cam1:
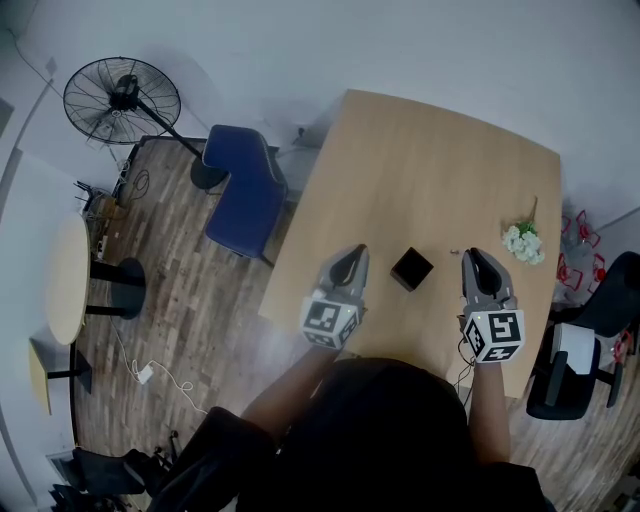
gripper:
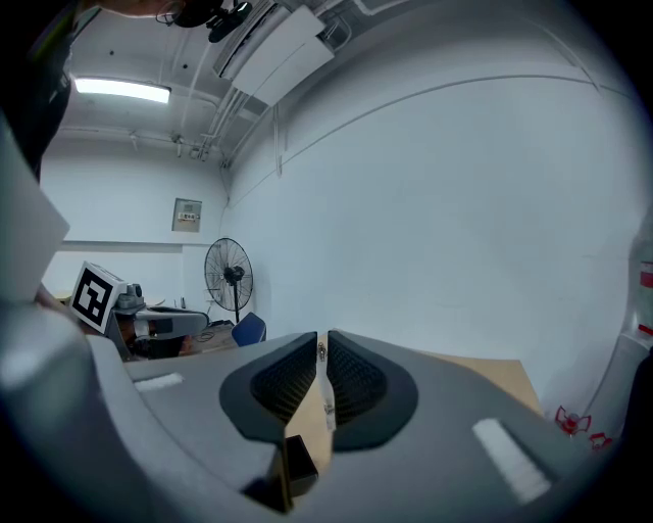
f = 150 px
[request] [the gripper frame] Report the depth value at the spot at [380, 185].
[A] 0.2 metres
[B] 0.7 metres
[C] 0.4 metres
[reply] B
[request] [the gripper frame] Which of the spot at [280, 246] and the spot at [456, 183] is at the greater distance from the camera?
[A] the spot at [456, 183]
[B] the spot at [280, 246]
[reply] B
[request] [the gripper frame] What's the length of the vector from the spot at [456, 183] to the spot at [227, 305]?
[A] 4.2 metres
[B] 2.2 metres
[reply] B
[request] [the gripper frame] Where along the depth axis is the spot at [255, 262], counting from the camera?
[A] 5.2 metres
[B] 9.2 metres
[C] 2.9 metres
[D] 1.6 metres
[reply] D
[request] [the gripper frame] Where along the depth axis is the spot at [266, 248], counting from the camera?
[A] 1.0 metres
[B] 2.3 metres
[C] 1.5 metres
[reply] C
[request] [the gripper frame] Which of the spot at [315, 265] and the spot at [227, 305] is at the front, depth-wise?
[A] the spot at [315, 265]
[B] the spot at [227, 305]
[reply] A
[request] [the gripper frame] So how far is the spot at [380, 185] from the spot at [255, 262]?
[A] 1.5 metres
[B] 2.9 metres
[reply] A
